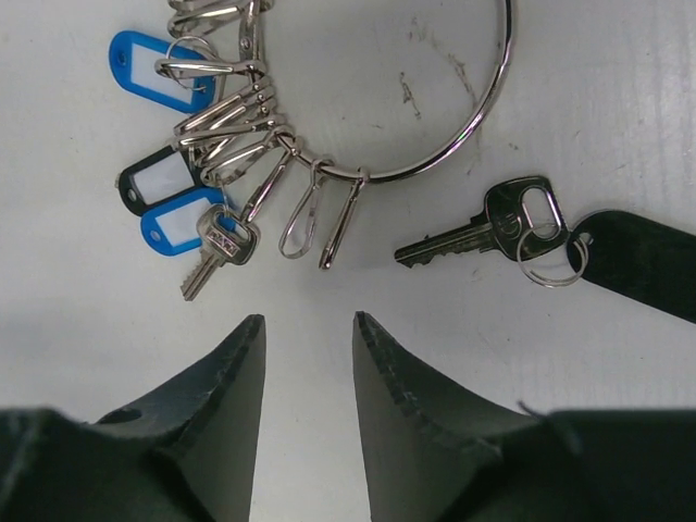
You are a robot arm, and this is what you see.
Ranking point 139,243 and point 459,22 by depth, the farther comes out as point 139,243.
The camera sees point 69,146 at a depth of 202 mm.
Between point 485,402 and point 152,496, the greater distance from the camera belongs to point 485,402.
The distance from the camera to point 595,203 exceeds that to point 119,498 by 95 mm.
Measured in 3D, the distance from point 69,146 to point 595,203 is 209 mm.
The vector from point 485,402 to point 139,243 has a length of 173 mm.
